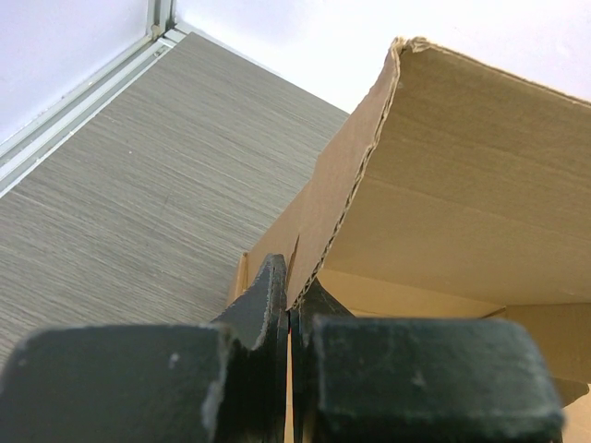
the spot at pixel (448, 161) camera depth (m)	0.12
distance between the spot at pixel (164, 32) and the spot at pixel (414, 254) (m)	0.50
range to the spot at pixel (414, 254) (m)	0.23
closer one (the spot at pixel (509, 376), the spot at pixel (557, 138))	spot at pixel (509, 376)
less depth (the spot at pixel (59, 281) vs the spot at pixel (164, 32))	spot at pixel (59, 281)
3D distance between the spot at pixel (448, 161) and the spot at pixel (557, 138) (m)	0.03
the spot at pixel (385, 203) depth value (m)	0.16
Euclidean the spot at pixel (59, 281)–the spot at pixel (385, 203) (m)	0.26
